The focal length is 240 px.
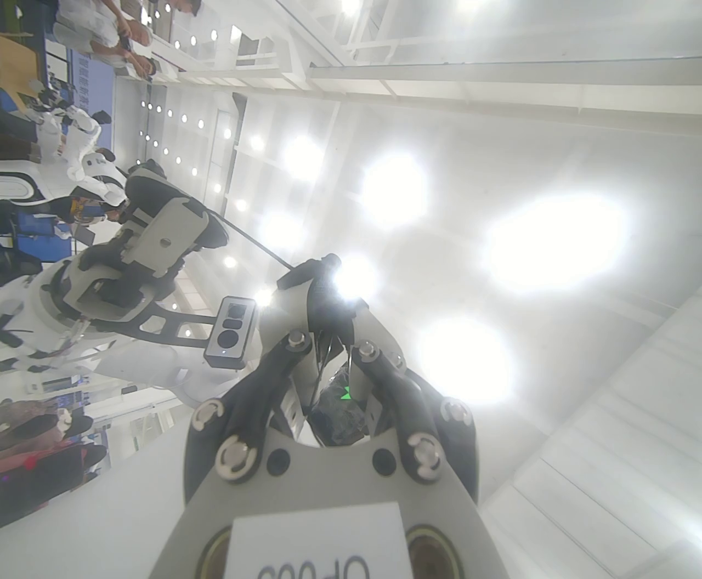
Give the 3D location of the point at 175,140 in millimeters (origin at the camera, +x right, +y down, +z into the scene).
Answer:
(-4412, -4005, 6648)

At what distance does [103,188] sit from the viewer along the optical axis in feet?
5.33

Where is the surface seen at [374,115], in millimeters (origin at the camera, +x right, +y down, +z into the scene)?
(737, -3400, 4849)

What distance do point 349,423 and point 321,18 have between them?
23.826 feet

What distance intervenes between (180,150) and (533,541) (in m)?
11.02

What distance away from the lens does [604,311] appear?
376.5 centimetres

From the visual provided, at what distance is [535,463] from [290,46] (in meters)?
8.77

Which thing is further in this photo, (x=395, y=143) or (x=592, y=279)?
(x=395, y=143)

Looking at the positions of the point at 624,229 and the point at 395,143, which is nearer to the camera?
the point at 624,229

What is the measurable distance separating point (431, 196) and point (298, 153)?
311.7 centimetres

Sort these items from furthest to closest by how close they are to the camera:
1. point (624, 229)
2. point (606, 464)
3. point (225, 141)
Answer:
1. point (225, 141)
2. point (606, 464)
3. point (624, 229)

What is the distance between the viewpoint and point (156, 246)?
0.452 ft

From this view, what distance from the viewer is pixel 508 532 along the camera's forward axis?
12.990 ft

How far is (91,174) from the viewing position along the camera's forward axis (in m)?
1.63

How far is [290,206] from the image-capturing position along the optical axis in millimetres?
5684

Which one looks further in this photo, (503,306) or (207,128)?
(207,128)

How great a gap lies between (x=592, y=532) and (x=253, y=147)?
951.9cm

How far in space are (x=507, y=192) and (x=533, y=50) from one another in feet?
6.02

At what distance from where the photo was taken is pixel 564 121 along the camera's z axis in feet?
11.85

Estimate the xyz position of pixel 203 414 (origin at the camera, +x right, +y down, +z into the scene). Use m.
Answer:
(-0.038, 0.036, 0.069)

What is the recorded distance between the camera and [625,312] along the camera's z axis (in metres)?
3.65

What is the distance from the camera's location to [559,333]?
402.0 centimetres

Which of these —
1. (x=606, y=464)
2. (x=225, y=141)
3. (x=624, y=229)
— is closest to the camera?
(x=624, y=229)
